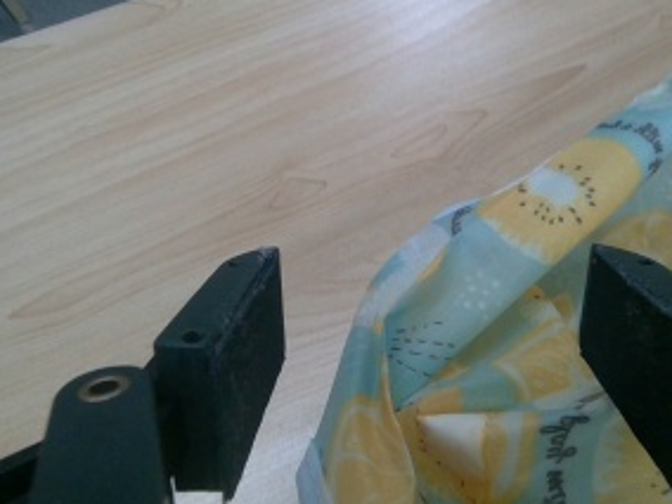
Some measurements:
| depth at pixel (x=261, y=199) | 10.3 inches. |
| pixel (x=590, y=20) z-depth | 12.1 inches. |
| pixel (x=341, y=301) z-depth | 9.2 inches. |
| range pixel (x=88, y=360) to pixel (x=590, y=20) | 13.3 inches. |
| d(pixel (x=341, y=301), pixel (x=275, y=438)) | 2.5 inches. |
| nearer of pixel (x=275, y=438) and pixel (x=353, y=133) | Pixel (x=275, y=438). |
